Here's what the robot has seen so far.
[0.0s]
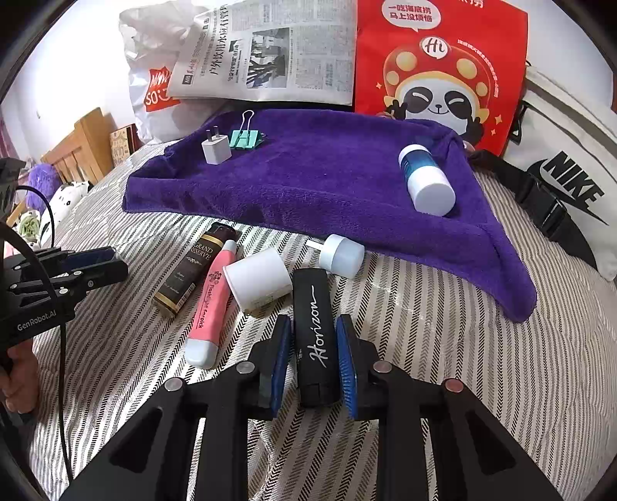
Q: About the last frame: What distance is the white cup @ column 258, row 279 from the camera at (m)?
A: 0.117
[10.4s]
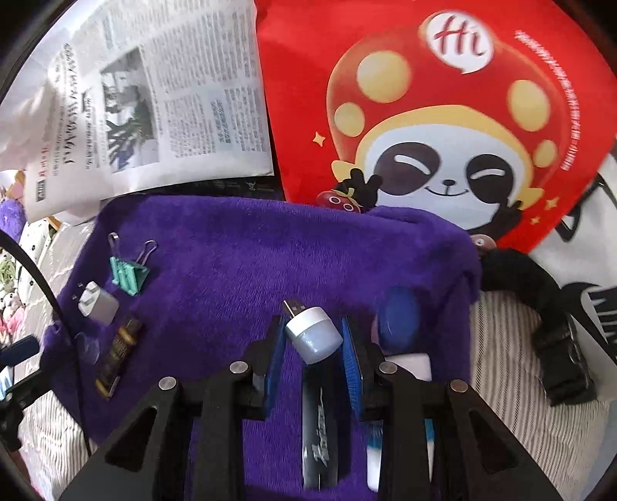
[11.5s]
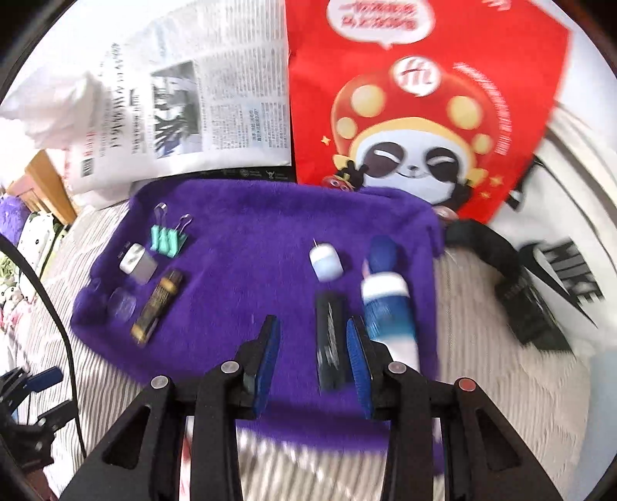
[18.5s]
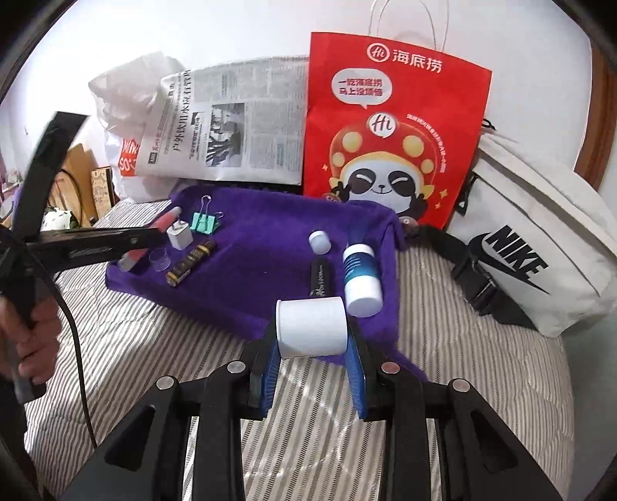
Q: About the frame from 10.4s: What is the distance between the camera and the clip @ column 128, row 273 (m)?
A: 0.154
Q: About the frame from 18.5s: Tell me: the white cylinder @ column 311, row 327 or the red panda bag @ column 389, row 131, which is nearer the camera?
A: white cylinder
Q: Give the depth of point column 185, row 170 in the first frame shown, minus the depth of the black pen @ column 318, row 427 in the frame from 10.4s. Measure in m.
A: 0.129
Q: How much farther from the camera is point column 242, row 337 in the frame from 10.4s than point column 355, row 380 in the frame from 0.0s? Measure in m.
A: 0.073
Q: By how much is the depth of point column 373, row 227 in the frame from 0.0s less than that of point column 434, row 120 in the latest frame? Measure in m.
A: 0.088
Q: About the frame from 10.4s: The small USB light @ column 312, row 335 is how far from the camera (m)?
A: 0.105
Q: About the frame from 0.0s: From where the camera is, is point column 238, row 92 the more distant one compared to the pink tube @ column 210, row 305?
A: Yep.
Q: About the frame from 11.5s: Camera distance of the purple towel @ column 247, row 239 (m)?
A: 0.228
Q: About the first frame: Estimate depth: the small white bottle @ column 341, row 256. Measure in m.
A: 0.133
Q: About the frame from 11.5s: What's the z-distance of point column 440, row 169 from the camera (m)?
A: 0.182
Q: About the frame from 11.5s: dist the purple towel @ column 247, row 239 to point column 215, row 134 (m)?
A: 0.116
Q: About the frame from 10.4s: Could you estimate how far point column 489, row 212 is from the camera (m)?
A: 0.128
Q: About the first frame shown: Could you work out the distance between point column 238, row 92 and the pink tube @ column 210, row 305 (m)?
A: 0.304
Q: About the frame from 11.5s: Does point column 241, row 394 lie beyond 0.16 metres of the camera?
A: Nope.
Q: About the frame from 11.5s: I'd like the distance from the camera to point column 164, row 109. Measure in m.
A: 0.175
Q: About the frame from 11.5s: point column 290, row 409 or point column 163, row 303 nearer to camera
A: point column 290, row 409
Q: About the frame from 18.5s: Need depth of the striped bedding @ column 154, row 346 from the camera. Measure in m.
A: 0.195
